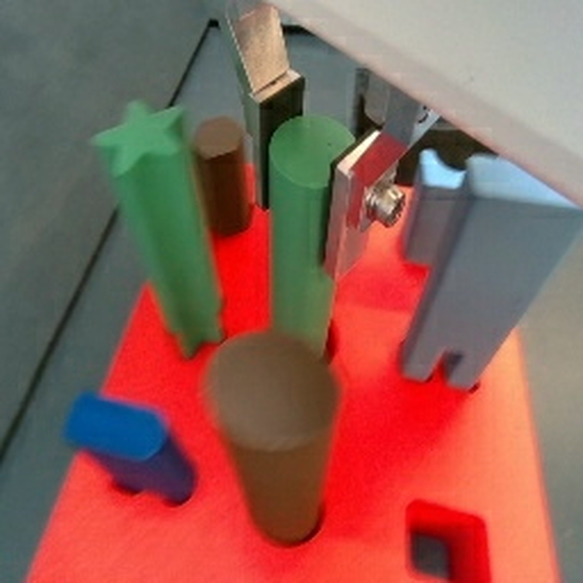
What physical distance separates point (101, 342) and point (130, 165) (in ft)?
0.579

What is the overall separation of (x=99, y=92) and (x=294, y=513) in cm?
34.4

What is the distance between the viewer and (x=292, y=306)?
0.166 m

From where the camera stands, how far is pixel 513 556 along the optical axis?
0.157 metres

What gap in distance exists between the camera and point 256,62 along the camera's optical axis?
0.127 meters

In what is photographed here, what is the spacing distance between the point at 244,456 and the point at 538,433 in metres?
0.230

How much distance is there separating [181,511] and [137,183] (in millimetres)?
115

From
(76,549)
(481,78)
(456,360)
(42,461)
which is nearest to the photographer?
(481,78)

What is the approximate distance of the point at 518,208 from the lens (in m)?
0.119

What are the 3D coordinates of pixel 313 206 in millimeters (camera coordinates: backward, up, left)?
(-128, 24, -10)

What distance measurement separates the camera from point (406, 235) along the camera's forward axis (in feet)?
0.751

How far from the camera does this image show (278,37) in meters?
0.129

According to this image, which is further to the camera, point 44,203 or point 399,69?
point 44,203

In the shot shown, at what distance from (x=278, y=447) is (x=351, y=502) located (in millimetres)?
105

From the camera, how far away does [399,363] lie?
202mm

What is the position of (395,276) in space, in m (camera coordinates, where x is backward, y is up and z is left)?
(-0.230, 0.008, -0.071)

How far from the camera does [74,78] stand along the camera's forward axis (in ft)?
1.049

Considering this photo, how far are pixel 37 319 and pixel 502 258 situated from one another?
0.293 meters

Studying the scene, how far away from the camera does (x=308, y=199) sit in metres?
0.126

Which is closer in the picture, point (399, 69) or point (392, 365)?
point (399, 69)

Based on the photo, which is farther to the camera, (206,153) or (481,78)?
(206,153)

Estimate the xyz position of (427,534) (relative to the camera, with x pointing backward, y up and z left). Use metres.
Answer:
(-0.197, -0.100, -0.079)

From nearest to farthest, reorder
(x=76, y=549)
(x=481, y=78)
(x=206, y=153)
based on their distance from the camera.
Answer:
(x=481, y=78) < (x=76, y=549) < (x=206, y=153)
